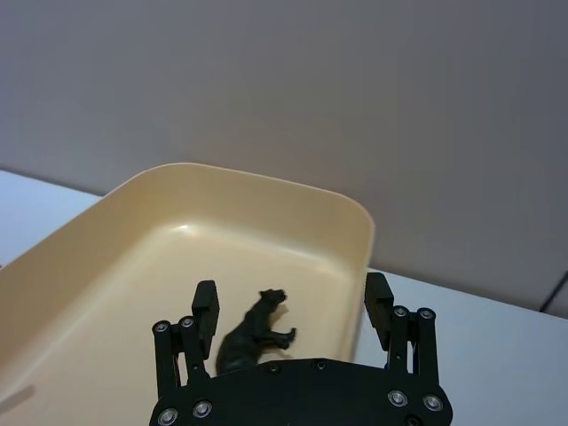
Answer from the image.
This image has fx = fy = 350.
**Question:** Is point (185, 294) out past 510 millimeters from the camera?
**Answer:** Nope.

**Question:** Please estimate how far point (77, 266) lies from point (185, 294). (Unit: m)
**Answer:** Roughly 0.099 meters.

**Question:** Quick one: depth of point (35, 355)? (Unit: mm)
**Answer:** Roughly 280 millimeters.

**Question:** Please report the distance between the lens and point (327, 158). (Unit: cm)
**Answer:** Roughly 31.9 centimeters.

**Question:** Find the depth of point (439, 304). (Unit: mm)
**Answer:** Roughly 335 millimeters.

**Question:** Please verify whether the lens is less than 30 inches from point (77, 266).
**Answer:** Yep.

